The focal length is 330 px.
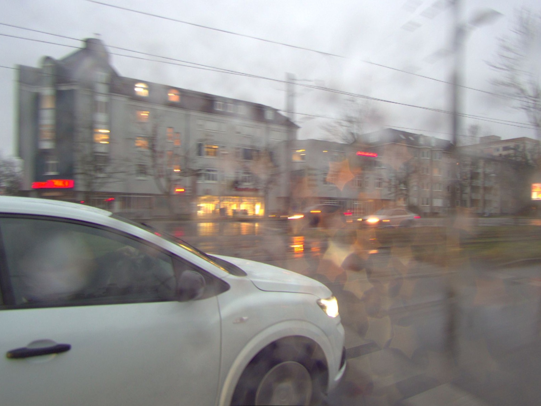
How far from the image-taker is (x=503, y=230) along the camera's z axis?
65.7 feet

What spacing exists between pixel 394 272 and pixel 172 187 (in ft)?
127

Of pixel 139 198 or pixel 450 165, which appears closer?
pixel 450 165

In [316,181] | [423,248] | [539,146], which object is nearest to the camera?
[423,248]

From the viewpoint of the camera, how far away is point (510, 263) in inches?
346

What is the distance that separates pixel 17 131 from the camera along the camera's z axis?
120 ft

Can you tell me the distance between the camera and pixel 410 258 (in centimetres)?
934

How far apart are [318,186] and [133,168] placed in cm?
2502

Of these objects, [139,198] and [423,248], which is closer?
[423,248]

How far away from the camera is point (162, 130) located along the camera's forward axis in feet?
138

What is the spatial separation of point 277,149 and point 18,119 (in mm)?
31924

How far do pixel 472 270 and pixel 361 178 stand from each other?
11.8 ft

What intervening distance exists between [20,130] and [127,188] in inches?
466

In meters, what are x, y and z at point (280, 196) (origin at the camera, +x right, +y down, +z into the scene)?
(1.53, -0.97, 50.82)

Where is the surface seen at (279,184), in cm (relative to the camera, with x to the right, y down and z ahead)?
(127, -266, 5008)

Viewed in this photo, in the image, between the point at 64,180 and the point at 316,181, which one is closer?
the point at 64,180

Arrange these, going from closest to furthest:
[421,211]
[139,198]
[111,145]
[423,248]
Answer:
[423,248], [111,145], [139,198], [421,211]

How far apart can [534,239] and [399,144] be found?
50.0 meters

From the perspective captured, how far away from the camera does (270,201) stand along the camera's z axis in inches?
1990

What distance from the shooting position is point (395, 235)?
15.8 metres

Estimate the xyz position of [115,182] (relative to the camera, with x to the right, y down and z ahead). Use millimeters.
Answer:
(-17715, -2275, 38070)

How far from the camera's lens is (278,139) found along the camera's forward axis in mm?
51096

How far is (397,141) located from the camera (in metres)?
59.9
